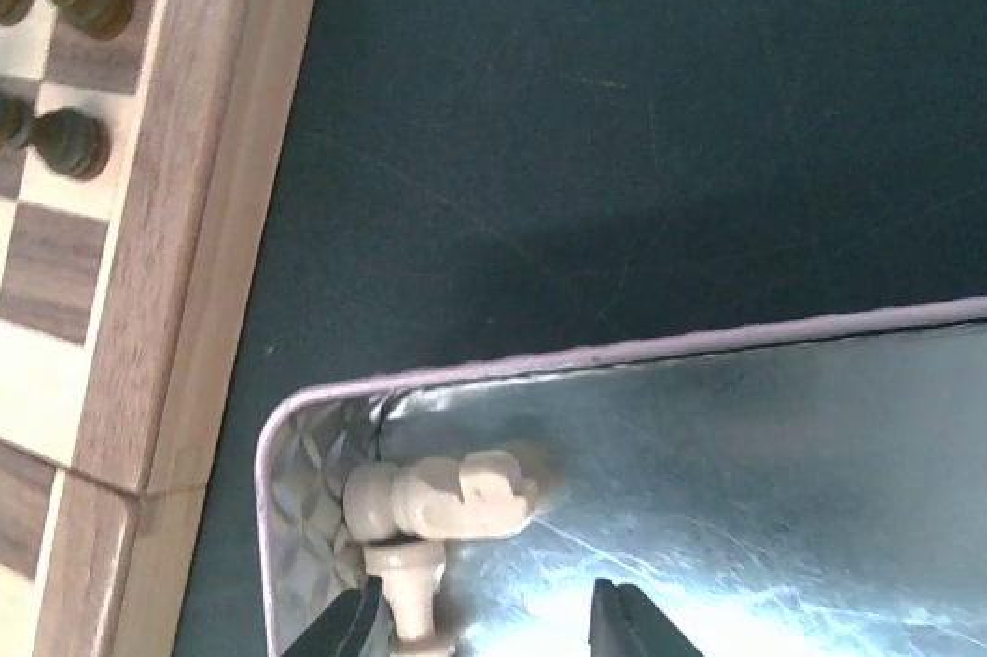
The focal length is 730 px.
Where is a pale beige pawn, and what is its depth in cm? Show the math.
Position in the image: (478, 497)
Edge pixels: (343, 498), (537, 493)
Size in the image = sqrt((537 - 343)^2 + (498 - 493)^2) = 194 px
Actual size ≈ 3.9 cm
Depth = focal length * actual size / size in the image = 730 * 3.9 / 194 = 14.7 cm
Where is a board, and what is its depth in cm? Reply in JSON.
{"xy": [62, 316], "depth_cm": 17.1}
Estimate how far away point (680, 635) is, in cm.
7.4
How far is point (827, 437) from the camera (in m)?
0.135
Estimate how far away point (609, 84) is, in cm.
15.2
